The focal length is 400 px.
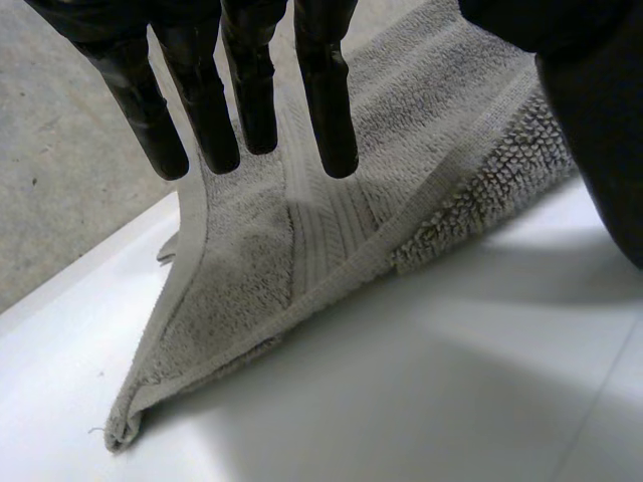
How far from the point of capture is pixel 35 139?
1.492ft

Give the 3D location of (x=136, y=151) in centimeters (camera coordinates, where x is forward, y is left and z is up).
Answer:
(51.6, 24.5, 12.3)

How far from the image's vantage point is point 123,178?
1.675 feet

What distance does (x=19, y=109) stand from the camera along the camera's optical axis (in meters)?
0.444

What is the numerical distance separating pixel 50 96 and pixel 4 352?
325mm

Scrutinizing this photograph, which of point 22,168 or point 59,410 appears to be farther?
point 22,168

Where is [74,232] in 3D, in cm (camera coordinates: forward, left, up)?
(48.6, 30.7, 1.5)

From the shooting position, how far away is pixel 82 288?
1.018 feet

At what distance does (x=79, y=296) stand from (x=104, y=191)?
0.814 feet

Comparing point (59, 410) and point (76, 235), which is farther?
point (76, 235)

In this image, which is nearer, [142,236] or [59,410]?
[59,410]

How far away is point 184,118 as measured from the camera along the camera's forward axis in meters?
0.545

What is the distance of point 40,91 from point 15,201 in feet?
0.427

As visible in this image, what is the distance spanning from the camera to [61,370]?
0.214m

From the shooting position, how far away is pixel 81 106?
1.564 feet

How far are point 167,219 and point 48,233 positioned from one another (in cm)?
18.4

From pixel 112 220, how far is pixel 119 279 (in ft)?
0.839

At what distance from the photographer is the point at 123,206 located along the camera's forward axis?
514 mm

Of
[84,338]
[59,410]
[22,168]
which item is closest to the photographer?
[59,410]

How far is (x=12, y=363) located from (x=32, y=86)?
0.348m

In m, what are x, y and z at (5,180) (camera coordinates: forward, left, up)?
(0.444, 0.360, 0.073)

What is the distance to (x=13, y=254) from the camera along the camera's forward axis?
0.454 m

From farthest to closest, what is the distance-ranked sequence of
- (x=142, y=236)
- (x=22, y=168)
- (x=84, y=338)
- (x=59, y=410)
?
1. (x=22, y=168)
2. (x=142, y=236)
3. (x=84, y=338)
4. (x=59, y=410)
